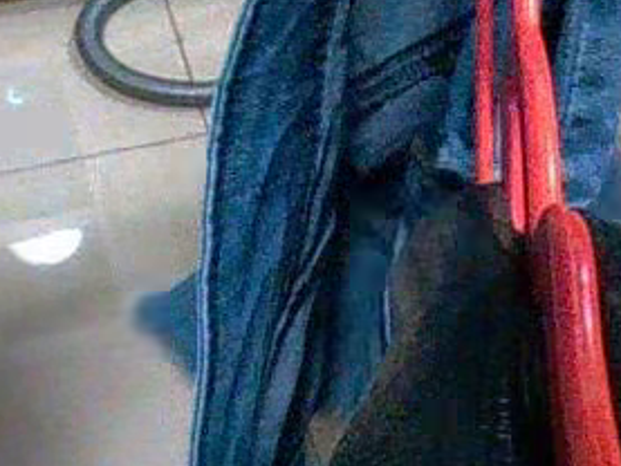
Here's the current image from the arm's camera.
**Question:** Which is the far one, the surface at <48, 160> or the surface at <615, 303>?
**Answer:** The surface at <48, 160> sits farther back.

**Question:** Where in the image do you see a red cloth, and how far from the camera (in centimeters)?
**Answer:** There isn't a red cloth in this view.

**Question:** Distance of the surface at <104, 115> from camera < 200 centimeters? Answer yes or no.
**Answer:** yes

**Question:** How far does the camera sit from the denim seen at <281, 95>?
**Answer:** I'd estimate 19.8 centimeters.

